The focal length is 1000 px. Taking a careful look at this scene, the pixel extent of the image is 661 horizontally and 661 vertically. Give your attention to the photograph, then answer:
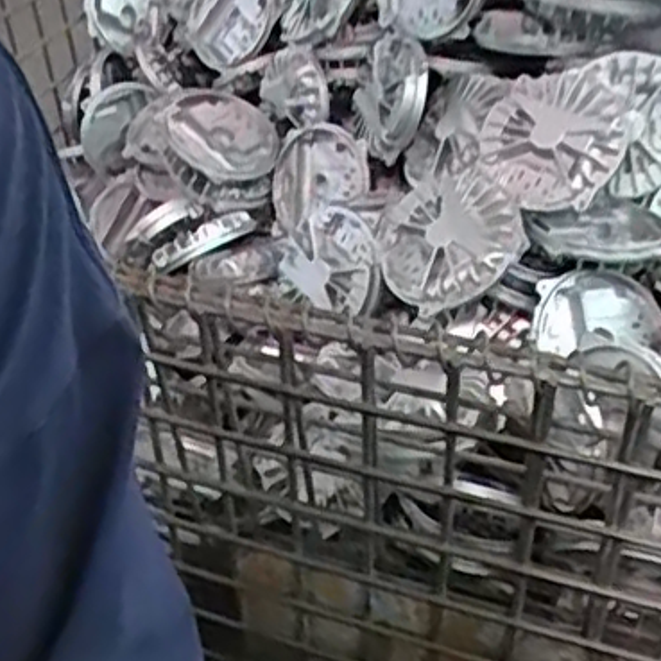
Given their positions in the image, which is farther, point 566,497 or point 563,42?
point 563,42

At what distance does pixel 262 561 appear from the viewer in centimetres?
69.4

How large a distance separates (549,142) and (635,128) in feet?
0.302

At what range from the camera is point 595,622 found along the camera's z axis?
687mm

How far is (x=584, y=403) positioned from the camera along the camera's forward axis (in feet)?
2.084

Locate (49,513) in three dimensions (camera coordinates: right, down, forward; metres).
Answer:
(-0.081, 0.053, 0.288)

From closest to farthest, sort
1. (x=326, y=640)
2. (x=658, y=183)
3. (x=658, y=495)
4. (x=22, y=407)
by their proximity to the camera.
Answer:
(x=22, y=407), (x=658, y=495), (x=326, y=640), (x=658, y=183)

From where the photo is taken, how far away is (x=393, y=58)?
3.073 feet

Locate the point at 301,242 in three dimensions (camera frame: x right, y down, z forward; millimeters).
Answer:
(-24, -75, 851)

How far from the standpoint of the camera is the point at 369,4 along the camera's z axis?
98.9cm

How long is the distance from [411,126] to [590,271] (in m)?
0.253

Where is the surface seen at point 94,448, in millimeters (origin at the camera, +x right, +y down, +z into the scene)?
(-69, 35, 292)

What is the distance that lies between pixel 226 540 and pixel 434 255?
0.848 ft

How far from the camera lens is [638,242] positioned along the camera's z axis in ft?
2.352

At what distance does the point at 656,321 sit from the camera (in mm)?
739

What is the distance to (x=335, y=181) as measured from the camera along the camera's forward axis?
0.940 metres

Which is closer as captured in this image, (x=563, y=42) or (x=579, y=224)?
(x=579, y=224)

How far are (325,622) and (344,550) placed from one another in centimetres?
6.5

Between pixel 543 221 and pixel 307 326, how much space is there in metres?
0.260

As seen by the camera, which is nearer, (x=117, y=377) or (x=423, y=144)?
(x=117, y=377)

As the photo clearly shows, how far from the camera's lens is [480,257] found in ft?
2.370

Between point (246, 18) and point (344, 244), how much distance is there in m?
0.444

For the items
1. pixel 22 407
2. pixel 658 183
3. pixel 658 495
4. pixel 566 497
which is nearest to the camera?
pixel 22 407
